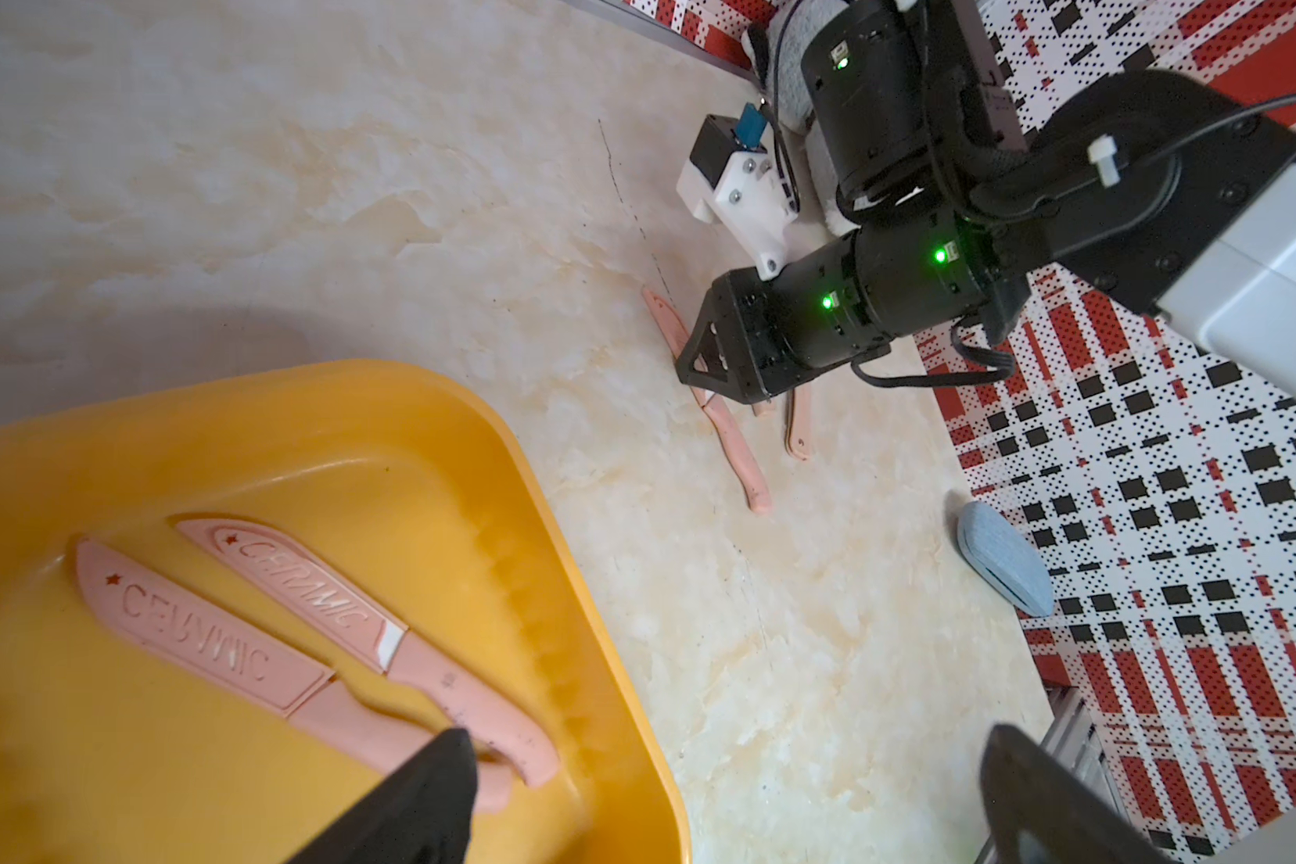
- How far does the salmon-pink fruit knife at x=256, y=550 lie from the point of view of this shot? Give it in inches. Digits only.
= 8.0
